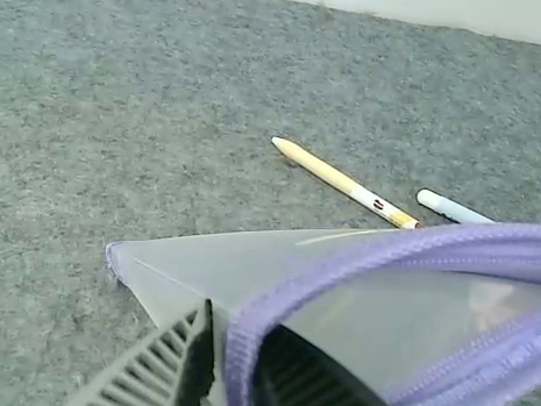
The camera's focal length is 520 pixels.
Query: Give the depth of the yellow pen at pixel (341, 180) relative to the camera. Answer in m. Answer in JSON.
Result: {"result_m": 0.375}
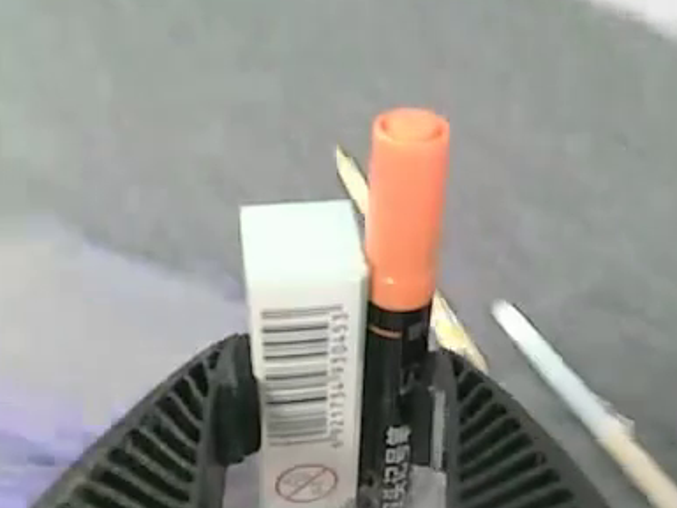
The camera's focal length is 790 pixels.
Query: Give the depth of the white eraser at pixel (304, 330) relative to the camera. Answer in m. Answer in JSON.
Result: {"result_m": 0.119}
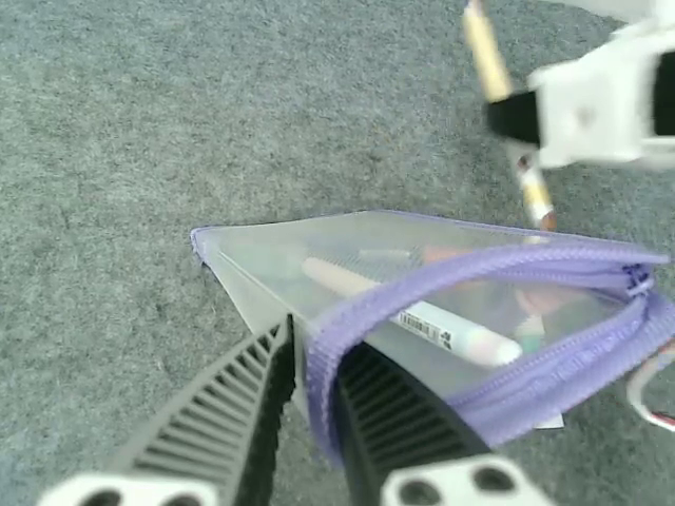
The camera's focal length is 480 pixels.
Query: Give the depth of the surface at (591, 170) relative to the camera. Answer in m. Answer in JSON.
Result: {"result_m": 0.408}
